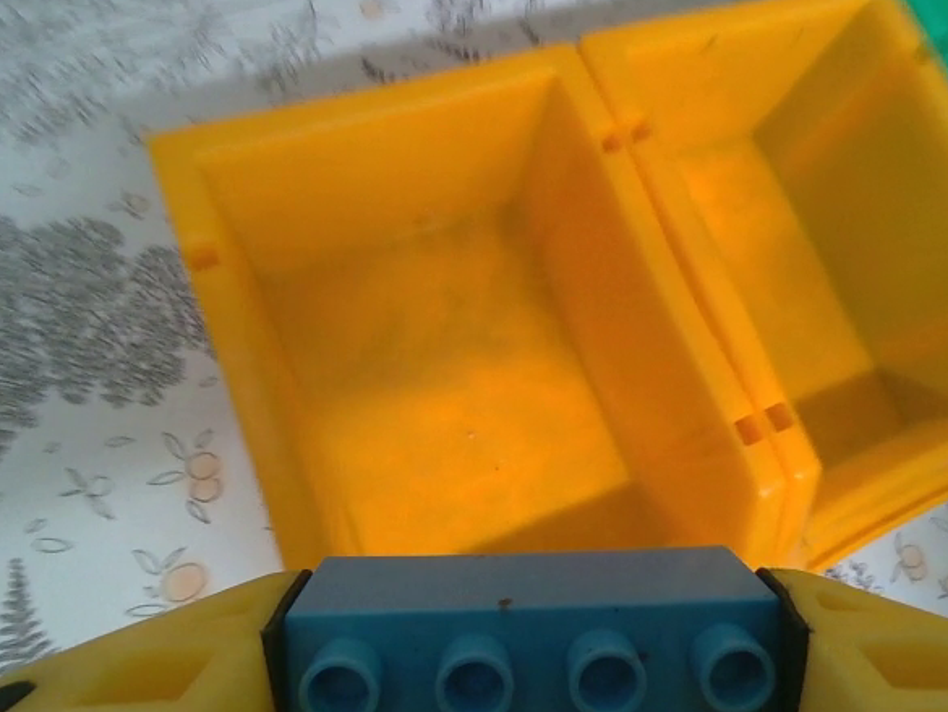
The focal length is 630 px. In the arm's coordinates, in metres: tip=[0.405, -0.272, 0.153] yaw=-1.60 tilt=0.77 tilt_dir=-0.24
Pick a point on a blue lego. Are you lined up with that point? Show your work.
Blue lego: at (524, 609)
Where the gripper would land if it went straight down: (533, 606)
Offset right in the image ≈ -0.005 m
Offset up in the image ≈ 0.001 m
Image right, in the arm's axes = (cos(yaw), sin(yaw)) = (cos(-1.60), sin(-1.60)) = (-0.029, -1.000)
Image up, in the arm's axes = (-sin(yaw), cos(yaw)) = (1.000, -0.029)
Move = offset right × image right + offset up × image up = -0.005 × (-0.029, -1.000) + 0.001 × (1.000, -0.029) = (0.001, 0.005) m
Goal = tip + move = (0.405, -0.272) + (0.001, 0.005) = (0.406, -0.267) m
Length of the move = √(0.001² + 0.005²) = 0.005 m
Lined up (within 0.02 m)? 0.005 < 0.02, so yes
